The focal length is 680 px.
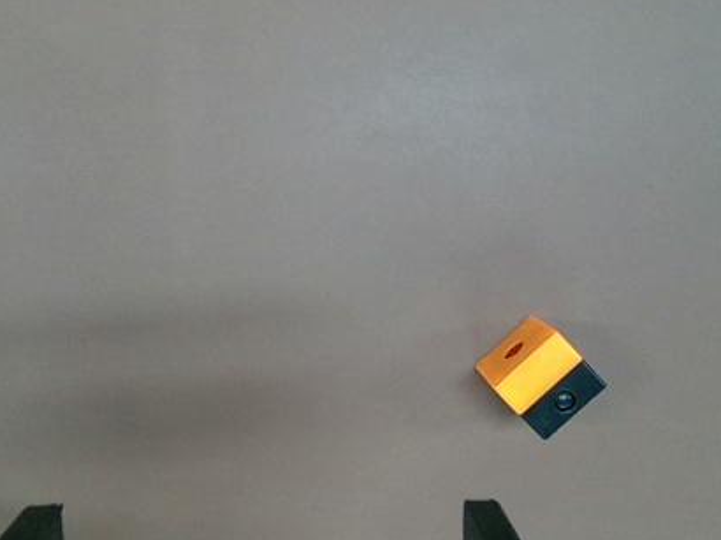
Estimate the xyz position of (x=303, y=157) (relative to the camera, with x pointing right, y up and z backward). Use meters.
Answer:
(-0.053, 0.103, -0.622)

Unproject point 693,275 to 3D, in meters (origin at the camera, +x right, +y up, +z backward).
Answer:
(0.308, -0.005, -0.654)

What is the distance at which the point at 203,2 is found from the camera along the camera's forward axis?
1.968ft

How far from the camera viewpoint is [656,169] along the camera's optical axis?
0.641 metres

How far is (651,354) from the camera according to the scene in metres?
0.662

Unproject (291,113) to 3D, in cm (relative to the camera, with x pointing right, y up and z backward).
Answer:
(-6.4, 14.3, -61.6)

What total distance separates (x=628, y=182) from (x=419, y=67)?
219 millimetres

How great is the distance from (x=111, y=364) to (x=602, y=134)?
504 mm

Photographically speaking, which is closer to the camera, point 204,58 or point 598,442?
point 204,58

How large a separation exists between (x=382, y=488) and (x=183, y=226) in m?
0.316

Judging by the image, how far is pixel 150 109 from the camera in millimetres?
609

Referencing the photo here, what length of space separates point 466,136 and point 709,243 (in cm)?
24.7

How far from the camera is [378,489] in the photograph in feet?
2.177

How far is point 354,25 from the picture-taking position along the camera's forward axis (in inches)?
24.02

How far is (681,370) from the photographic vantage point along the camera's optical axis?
0.665 meters

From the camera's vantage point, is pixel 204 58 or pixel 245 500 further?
pixel 245 500

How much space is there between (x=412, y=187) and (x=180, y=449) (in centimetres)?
33.4

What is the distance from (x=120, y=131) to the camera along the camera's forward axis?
0.609 metres

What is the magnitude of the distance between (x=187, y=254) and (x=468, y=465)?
0.336 metres

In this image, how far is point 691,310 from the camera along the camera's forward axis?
659mm

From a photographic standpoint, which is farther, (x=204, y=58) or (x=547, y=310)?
(x=547, y=310)
